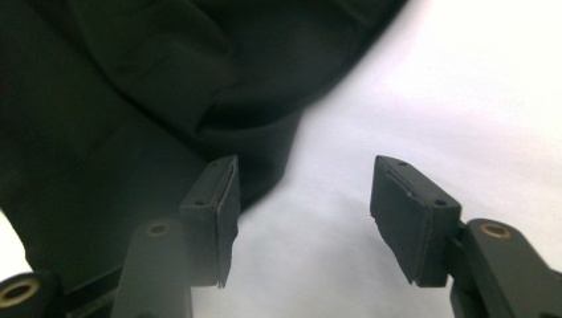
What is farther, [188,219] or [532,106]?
[532,106]

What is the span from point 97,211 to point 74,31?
0.115 m

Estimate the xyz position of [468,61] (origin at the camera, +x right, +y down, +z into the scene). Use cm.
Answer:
(10.7, -5.5, 16.2)

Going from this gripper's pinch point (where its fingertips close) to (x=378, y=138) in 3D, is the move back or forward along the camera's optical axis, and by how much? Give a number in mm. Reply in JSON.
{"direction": "forward", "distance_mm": 28}

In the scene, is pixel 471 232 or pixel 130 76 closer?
pixel 471 232

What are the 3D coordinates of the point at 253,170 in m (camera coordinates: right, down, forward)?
(-0.012, 0.005, 0.129)

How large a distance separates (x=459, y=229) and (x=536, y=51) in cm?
16.1

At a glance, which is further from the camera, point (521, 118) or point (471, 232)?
point (521, 118)

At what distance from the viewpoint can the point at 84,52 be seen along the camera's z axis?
0.556ft

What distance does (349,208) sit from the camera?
12.9 cm

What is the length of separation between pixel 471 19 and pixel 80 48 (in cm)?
24.1

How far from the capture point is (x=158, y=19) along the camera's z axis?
172 millimetres

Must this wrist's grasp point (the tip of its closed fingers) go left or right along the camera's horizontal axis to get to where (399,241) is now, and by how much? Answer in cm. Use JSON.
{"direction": "right", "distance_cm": 2.4}

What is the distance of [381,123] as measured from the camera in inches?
5.67

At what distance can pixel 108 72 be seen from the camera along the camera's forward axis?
164 mm

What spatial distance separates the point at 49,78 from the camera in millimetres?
165

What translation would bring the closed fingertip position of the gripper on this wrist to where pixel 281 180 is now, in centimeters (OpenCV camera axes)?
(-0.8, 0.3, 1.7)

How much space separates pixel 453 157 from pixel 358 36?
0.085 metres

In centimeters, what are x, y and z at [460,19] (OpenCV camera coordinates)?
(11.4, -8.8, 18.1)

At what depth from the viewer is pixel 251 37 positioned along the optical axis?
166mm

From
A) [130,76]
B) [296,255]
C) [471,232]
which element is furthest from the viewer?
[130,76]

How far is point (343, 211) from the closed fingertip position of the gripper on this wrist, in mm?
31

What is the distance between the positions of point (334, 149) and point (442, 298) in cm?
7.5

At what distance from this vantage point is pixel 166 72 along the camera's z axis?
0.161m

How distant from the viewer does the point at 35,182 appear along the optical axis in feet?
0.460

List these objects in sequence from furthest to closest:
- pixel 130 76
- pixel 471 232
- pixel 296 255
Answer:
pixel 130 76, pixel 296 255, pixel 471 232

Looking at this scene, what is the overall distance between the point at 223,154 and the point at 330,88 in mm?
64
